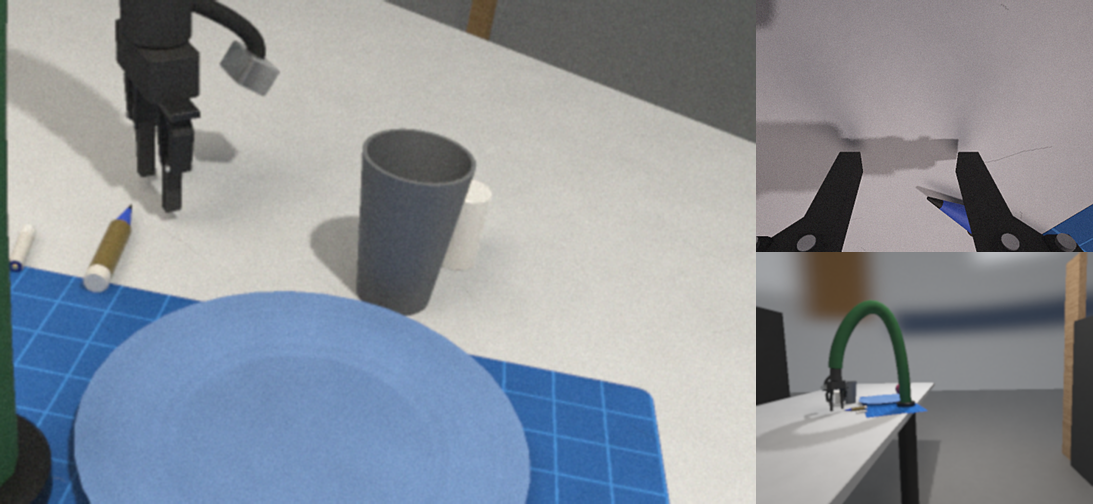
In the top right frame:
i need the depth for the spot at pixel [1085, 108]
In millimeters, please. A rough figure will do.
around 105 mm
i need the depth for the spot at pixel [757, 200]
In millimeters, please. A rough figure will do.
around 120 mm
i need the depth for the spot at pixel [932, 20]
In millimeters, please. A rough figure will do.
around 85 mm
